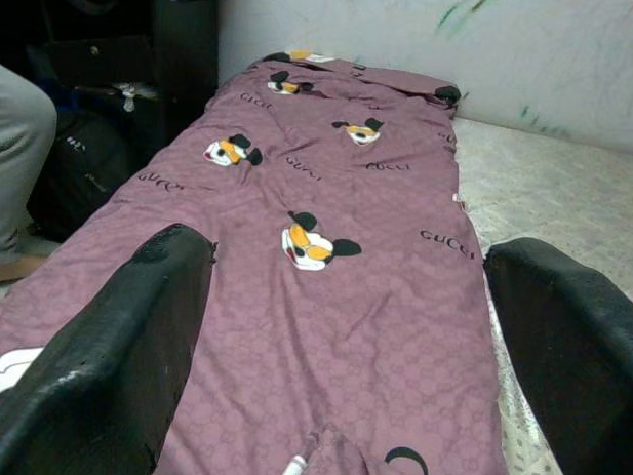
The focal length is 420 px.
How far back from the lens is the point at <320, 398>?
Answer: 0.469 meters
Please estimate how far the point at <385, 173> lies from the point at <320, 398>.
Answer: 0.540 meters
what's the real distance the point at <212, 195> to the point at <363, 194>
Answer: 0.285 meters
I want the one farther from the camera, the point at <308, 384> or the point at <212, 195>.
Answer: the point at <212, 195>
